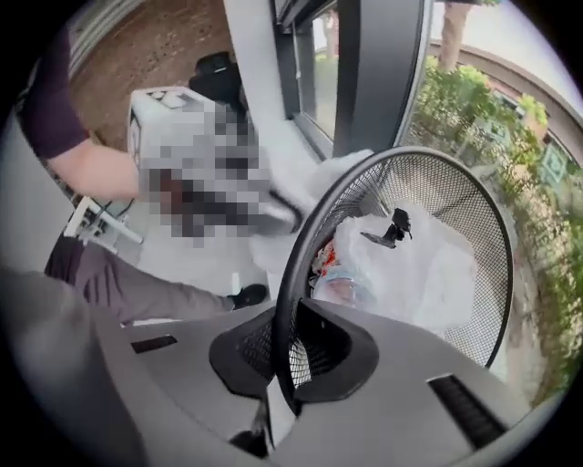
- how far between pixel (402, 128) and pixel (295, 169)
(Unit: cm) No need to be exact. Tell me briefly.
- Around 41cm.
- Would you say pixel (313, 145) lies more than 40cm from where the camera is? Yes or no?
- Yes
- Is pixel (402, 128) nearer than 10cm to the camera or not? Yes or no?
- No
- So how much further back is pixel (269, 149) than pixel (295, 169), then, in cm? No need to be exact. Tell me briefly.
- 10cm farther.
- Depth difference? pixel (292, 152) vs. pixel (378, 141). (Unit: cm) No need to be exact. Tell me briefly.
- Just about 38cm.
